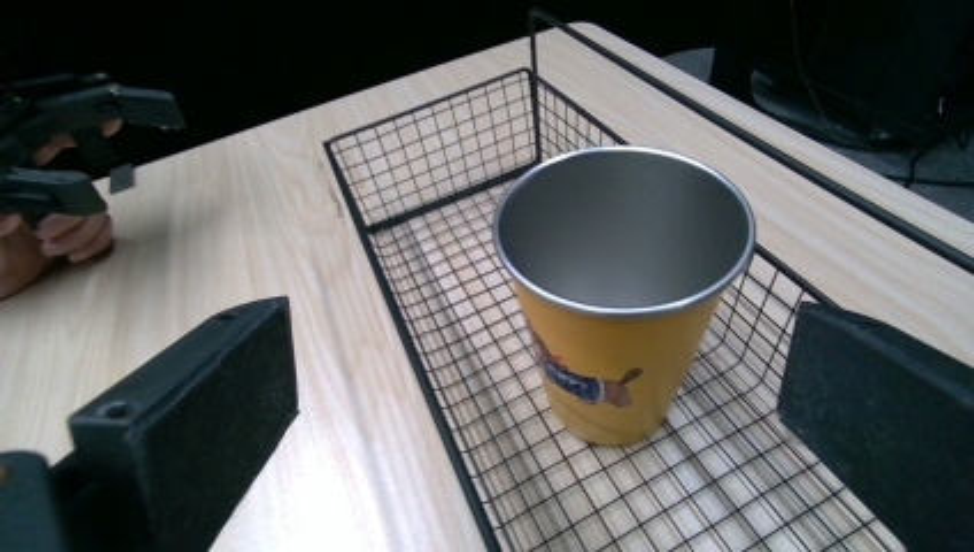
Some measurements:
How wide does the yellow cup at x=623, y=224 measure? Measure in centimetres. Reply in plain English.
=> The physical width of the yellow cup at x=623, y=224 comes out to 7.8 cm.
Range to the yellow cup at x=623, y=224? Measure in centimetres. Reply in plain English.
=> The camera is separated from the yellow cup at x=623, y=224 by 21.9 cm.
